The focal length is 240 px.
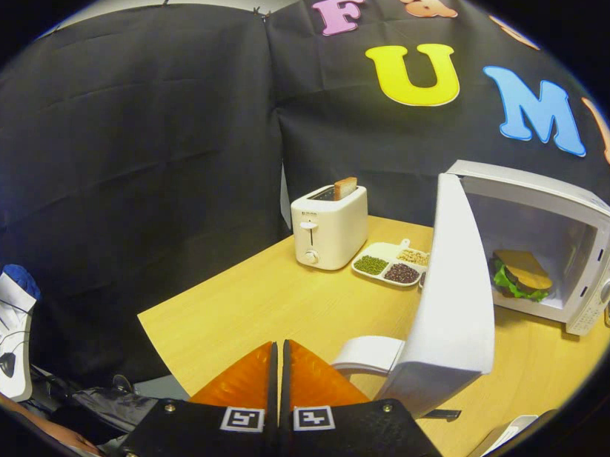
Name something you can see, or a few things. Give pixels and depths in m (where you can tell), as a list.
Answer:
- white microwave [581, 228]
- wooden table [262, 306]: 0.418 m
- sandwich [520, 275]
- white toaster [328, 228]: 0.464 m

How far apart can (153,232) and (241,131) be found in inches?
20.37

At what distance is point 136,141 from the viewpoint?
0.553 m

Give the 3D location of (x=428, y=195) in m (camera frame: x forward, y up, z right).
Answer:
(0.719, 0.132, 0.406)

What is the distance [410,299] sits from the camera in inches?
15.18

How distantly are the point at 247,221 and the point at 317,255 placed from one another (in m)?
0.498

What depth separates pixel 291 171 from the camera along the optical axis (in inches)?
40.74

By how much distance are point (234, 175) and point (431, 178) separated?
0.674m

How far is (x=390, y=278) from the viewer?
17.74 inches

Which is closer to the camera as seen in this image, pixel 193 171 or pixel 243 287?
pixel 243 287

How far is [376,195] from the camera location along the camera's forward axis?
2.750 ft

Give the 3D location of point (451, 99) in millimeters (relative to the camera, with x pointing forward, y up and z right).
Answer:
(547, 473, 468)

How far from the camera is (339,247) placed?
0.487 m

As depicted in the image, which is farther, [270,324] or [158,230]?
[158,230]

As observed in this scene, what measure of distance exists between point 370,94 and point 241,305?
84.1 centimetres

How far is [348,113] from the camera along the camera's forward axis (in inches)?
30.82

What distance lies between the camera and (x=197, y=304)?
0.437m

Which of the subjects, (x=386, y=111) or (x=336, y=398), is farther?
(x=386, y=111)
